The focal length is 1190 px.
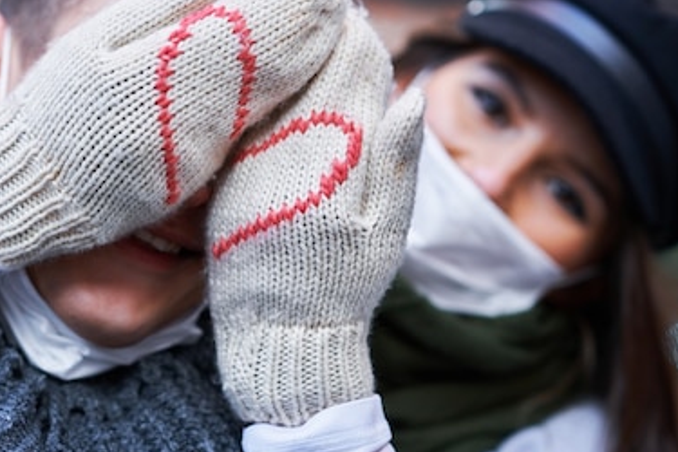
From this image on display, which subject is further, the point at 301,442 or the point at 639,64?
the point at 639,64

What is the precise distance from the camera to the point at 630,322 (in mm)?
1625

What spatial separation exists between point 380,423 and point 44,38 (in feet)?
1.45

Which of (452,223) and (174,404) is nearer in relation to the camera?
(174,404)

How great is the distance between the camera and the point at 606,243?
165 cm

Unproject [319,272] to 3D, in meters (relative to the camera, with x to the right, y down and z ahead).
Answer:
(-0.02, 0.04, 0.96)

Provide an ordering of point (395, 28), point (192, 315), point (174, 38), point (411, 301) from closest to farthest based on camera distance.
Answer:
1. point (174, 38)
2. point (192, 315)
3. point (411, 301)
4. point (395, 28)

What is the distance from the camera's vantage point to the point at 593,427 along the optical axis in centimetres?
156

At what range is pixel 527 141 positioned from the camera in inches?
60.4

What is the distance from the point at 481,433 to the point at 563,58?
47 centimetres

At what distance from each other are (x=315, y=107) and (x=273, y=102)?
0.11ft

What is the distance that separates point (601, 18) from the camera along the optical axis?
154cm

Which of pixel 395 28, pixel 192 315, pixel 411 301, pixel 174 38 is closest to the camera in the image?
pixel 174 38

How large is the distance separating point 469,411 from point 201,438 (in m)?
0.54

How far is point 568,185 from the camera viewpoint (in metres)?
1.58

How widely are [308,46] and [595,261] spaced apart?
0.83 m

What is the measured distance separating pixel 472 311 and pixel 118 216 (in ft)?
2.26

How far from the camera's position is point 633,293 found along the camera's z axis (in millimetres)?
1635

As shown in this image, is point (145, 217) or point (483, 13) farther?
point (483, 13)

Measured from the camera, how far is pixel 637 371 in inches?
62.9

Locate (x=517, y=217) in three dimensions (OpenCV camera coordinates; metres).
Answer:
(0.23, -0.01, 1.54)

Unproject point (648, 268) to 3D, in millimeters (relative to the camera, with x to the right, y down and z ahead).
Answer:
(415, 57, 1641)

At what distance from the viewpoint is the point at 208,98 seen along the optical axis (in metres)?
0.92
